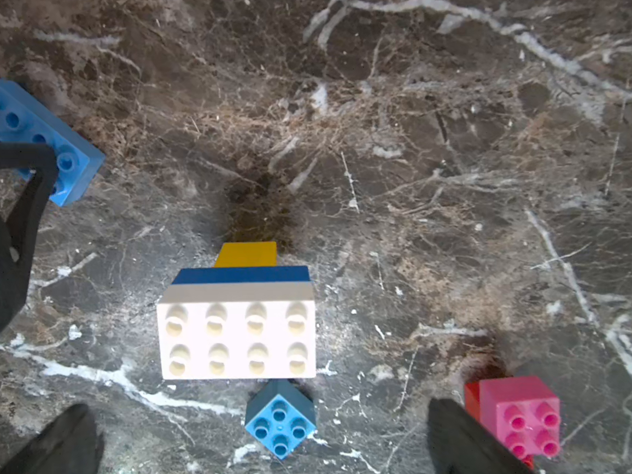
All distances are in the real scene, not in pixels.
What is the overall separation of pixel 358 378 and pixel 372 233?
0.091 metres

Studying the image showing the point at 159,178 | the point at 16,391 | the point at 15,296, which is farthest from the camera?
the point at 16,391

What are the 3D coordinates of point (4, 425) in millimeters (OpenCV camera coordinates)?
(-218, 123, 235)

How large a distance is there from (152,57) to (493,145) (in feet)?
0.635

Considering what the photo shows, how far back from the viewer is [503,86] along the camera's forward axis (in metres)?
0.210

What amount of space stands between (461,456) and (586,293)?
0.672ft

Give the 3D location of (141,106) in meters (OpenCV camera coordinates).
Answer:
(-0.098, -0.068, 0.190)

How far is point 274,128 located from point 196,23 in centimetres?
6.6

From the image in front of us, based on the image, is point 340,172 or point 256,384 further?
point 256,384

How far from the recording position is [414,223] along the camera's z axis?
0.226 meters

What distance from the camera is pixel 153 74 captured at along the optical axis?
7.35 inches

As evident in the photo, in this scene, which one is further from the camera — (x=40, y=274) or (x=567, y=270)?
(x=567, y=270)

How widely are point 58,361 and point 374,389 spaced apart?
209 millimetres

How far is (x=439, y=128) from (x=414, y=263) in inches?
2.92

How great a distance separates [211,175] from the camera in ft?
0.672

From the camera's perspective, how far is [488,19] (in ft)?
0.656

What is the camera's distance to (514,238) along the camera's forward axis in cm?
23.5

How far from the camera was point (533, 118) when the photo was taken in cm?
21.6

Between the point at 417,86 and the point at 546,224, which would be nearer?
the point at 417,86

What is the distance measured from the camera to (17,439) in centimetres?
23.9

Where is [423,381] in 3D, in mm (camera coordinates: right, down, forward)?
(66, 85, 255)

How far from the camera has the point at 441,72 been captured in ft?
0.671

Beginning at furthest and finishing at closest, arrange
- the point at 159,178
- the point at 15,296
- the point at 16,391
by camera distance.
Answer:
1. the point at 16,391
2. the point at 159,178
3. the point at 15,296
